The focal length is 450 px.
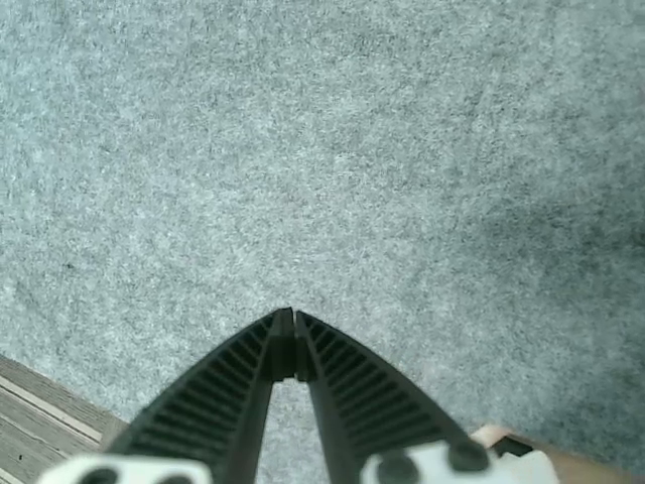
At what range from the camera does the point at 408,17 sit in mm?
235

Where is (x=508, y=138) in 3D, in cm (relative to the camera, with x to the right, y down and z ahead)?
(9.1, -5.0, 22.0)

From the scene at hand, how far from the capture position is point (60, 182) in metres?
0.30

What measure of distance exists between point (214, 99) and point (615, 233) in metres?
0.22

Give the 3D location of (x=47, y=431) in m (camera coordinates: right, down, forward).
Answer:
(-0.693, 0.478, 1.157)

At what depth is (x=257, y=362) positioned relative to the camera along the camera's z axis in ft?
0.35

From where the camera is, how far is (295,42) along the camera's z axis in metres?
0.25

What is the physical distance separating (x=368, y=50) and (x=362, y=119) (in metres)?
0.04

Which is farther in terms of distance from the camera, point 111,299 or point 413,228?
point 111,299

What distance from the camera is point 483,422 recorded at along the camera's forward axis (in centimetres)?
21.9

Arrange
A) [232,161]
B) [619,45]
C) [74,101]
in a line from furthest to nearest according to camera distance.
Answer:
1. [74,101]
2. [232,161]
3. [619,45]

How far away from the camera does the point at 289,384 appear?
253 mm

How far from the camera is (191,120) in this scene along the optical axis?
0.27 metres

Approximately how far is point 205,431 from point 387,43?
0.701 ft

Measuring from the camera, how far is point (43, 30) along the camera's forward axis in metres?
0.31

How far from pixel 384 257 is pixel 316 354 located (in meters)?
0.13

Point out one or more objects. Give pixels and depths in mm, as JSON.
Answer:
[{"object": "wooden strip", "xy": [52, 412], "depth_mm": 1153}]

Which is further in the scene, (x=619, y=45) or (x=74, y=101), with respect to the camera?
(x=74, y=101)
